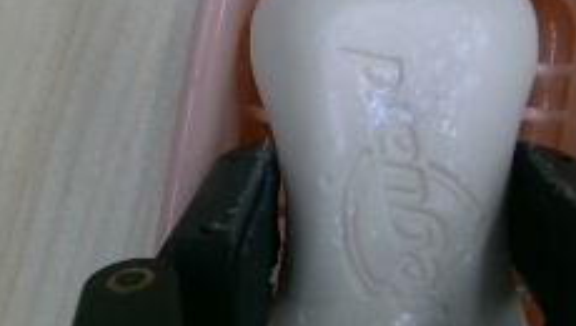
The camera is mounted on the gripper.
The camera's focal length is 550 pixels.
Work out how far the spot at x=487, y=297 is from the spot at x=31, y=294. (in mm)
Around 113 mm.

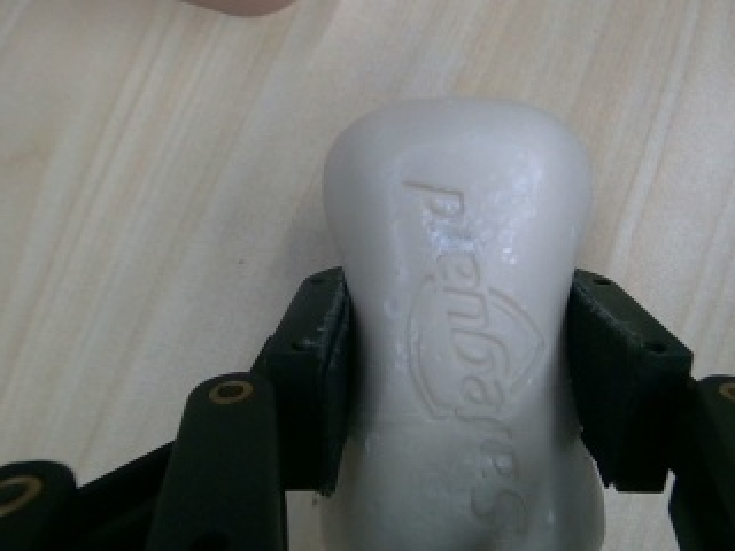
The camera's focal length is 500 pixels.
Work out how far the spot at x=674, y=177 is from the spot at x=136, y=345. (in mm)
Around 150 mm.

